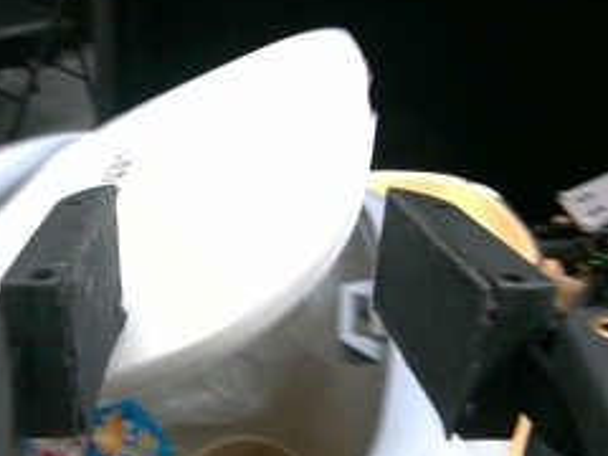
(1) What's the camera depth reading for pixel (125, 39)? Roughly is fine.
Solution: 148 centimetres
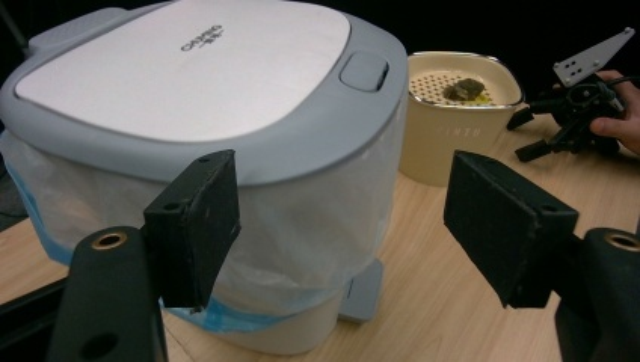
(2) What's the camera depth reading for the bin at (227, 113)? Roughly is fine.
Solution: 14 centimetres
